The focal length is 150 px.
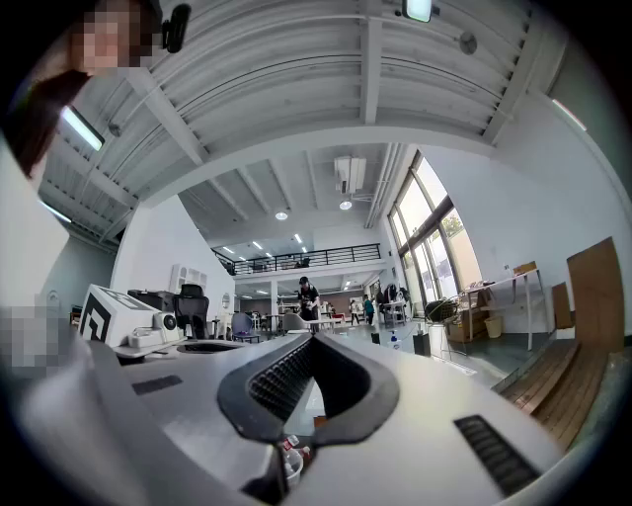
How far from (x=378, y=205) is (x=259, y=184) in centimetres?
517.8

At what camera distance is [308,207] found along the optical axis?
7.454 meters

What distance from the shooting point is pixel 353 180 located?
500.1 centimetres

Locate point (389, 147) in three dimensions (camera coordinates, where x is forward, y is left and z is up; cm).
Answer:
(336.0, -209.9, 316.9)

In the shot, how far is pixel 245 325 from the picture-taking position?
2495 mm

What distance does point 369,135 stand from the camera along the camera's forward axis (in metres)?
1.218

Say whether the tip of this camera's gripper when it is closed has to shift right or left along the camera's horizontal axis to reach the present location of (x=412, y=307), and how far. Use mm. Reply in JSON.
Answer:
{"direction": "right", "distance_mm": 3461}

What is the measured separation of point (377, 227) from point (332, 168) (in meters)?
3.526

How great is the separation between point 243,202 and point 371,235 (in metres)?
6.512

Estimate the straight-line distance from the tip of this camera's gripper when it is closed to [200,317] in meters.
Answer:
2.171

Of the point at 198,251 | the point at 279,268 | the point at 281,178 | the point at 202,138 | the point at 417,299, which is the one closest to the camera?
the point at 202,138

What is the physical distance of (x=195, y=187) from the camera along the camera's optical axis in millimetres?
4983

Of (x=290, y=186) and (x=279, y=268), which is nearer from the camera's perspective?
(x=290, y=186)

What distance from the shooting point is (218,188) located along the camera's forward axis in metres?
5.303

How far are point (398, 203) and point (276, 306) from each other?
6469mm

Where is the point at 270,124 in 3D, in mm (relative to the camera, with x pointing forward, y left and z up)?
(1218, 470, 1438)

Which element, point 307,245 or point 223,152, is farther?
point 307,245

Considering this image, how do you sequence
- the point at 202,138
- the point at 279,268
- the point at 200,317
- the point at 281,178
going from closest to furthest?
1. the point at 202,138
2. the point at 200,317
3. the point at 281,178
4. the point at 279,268

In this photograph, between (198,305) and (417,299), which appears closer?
(198,305)

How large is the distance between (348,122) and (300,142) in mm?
527

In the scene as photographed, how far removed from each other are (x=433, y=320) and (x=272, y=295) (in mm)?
6096

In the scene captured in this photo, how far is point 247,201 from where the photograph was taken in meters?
6.609

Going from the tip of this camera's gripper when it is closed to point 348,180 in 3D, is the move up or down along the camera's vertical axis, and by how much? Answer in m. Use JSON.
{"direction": "up", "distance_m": 2.968}

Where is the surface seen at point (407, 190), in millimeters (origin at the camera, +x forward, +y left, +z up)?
(4202, -3044, 2314)

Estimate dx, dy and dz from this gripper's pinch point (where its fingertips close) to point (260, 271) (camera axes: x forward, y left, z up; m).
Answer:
(7.230, 2.762, -0.493)

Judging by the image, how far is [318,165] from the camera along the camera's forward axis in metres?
5.068

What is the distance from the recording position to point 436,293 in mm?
3289
